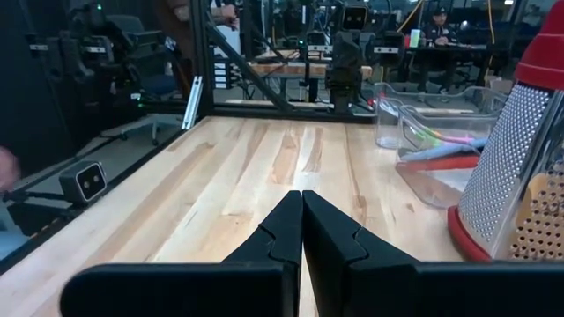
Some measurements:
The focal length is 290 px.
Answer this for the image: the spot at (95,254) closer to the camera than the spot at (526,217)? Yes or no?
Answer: no
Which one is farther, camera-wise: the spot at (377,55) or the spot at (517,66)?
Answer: the spot at (377,55)
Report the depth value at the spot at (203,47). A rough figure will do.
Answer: 704 mm
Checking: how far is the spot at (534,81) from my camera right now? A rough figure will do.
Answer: 245 mm
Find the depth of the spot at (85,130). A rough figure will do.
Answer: 2806 mm
